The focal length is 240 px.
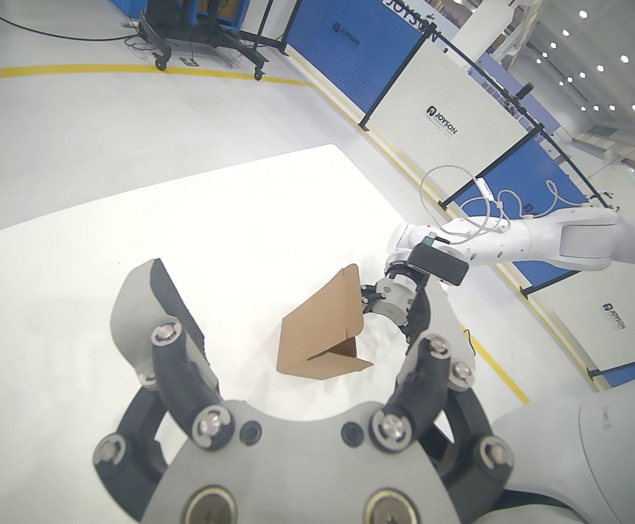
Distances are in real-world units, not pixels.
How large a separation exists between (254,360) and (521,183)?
3.327m

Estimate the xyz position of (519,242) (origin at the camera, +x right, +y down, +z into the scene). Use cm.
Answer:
(37.6, -4.2, 39.5)

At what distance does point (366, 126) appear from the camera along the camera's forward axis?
3.032 metres

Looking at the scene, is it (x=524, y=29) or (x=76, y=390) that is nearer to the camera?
(x=76, y=390)

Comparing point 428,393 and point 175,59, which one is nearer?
point 428,393

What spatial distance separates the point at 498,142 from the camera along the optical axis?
7.637ft

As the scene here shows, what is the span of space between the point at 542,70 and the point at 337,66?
3786 mm

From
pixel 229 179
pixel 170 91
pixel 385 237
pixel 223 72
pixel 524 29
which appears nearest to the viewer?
pixel 229 179

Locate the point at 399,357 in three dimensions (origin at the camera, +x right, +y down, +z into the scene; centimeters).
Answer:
(19.2, 18.0, 46.8)

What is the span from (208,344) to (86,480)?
0.538 feet

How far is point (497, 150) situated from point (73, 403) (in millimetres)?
3407

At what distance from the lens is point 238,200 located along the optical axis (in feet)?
1.484

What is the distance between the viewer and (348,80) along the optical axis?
2.869 m

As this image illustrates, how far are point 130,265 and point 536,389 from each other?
9.434ft

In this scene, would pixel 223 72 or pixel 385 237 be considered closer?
pixel 385 237

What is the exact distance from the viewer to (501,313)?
2204 mm

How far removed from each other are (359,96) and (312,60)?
811 mm

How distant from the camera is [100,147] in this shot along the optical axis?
3.443 ft

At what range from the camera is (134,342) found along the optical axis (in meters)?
0.074

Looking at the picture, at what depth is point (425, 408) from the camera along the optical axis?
0.065 meters

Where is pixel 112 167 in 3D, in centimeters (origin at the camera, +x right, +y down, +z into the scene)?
(-86.5, -44.7, 102.8)

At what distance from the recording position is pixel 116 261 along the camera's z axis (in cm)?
29.1

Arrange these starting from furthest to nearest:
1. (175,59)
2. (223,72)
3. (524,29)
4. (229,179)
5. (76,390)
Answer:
(524,29), (223,72), (175,59), (229,179), (76,390)
